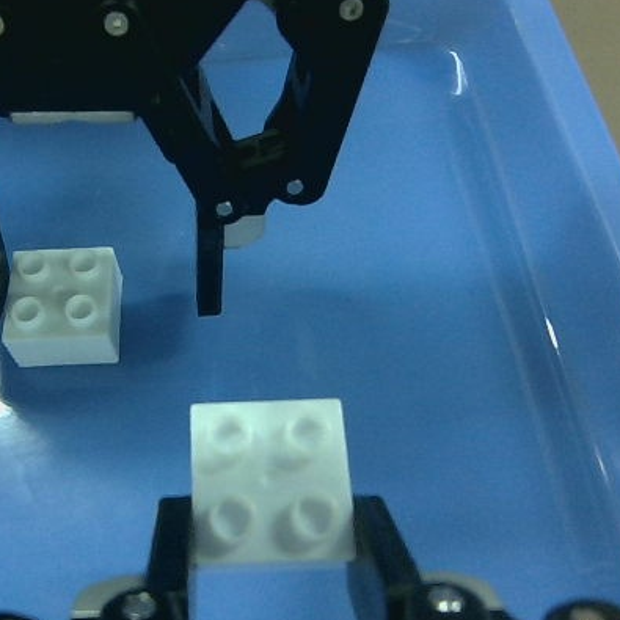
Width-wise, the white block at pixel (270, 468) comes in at 31 mm.
